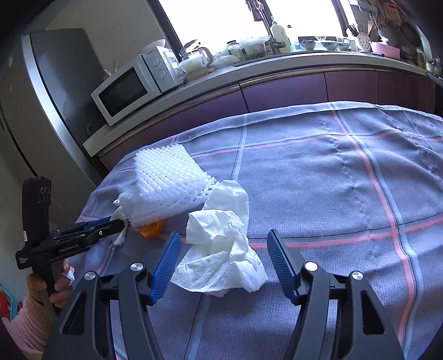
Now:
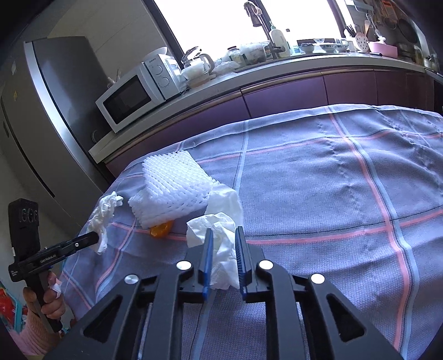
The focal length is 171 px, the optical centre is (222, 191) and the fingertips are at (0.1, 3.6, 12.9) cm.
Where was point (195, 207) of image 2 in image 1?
[188, 205]
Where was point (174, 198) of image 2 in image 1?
[166, 195]
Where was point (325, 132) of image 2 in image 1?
[328, 129]
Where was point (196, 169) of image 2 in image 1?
[190, 165]
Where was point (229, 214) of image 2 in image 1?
[236, 213]
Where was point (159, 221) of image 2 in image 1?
[149, 220]
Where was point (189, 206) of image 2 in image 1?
[183, 204]
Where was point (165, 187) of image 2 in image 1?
[156, 184]
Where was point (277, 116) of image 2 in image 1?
[277, 110]
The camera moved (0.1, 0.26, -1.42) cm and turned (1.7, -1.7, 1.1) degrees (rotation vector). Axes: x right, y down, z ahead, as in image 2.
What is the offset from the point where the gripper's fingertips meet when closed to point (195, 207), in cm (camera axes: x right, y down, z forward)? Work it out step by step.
Match in image 1: (188, 205)
Lens distortion: small
With the camera's turn undone = (188, 205) rotated by (-1.7, 1.7, -1.1) degrees = (193, 211)
Disparity in y = 211 − 207 = 4 px, too small to triangulate
Depth ≈ 18.5 cm
Right of the camera = (x − centre x) × depth / focal length = (195 − 222) × 18.5 / 171 = -2.9 cm
Down from the camera = (y − centre y) × depth / focal length = (207 − 191) × 18.5 / 171 = 1.7 cm
Offset = (right, down, depth) − fingertips = (-2.9, 1.7, 18.5) − (0.1, 3.6, 12.9) = (-3.0, -1.9, 5.6) cm
If I closed now, would that point be between the fingertips? no
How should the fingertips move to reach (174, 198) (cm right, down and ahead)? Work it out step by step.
Match in image 1: (166, 195)
Lens distortion: small
With the camera's turn undone = (166, 195) rotated by (-1.7, 1.7, -1.1) degrees = (172, 201)
Disparity in y = 201 − 198 = 3 px, too small to triangulate
Depth ≈ 17.1 cm
Right of the camera ≈ -5.0 cm
Down from the camera ≈ 0.7 cm
Offset = (right, down, depth) − fingertips = (-5.0, 0.7, 17.1) − (0.1, 3.6, 12.9) = (-5.1, -2.9, 4.2) cm
If I closed now, would that point be between the fingertips? no
